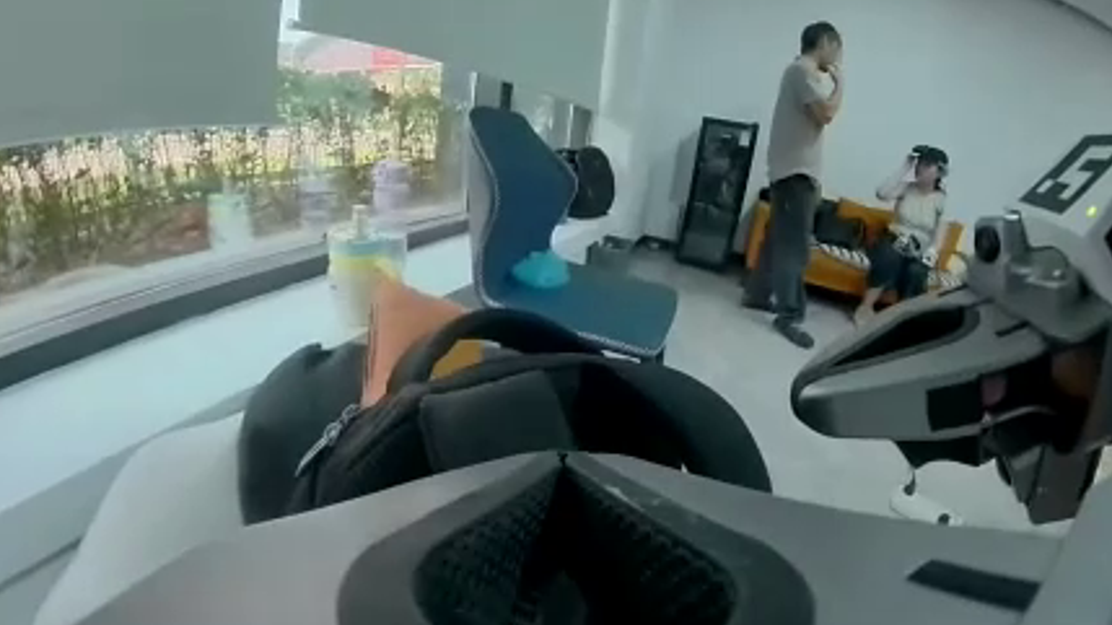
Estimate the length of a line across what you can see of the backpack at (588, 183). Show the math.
True size ≈ 34.9 cm
Opposite edges: (583, 148), (594, 215)
Apparent size = sqrt((594 - 583)^2 + (215 - 148)^2) = 68 px
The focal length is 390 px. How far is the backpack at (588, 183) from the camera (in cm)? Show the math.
Distance = focal length * true size / apparent size = 390 * 34.9 / 68 = 200.2 cm
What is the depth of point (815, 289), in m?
2.42
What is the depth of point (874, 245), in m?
2.15
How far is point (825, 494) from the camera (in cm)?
93.9
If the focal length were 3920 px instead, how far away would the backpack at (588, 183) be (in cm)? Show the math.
Distance = focal length * true size / apparent size = 3920 * 34.9 / 68 = 2011.9 cm
